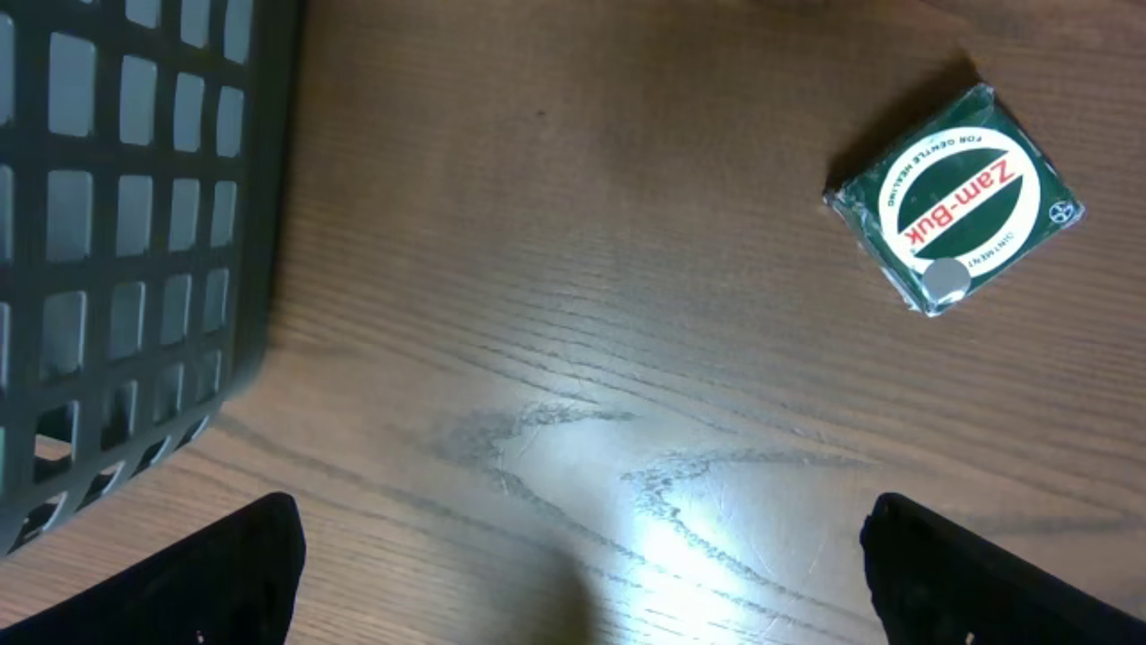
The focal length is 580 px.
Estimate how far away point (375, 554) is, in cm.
31.3
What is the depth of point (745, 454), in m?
0.269
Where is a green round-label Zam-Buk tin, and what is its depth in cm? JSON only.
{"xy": [960, 199], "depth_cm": 21.4}
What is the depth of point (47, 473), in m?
0.175
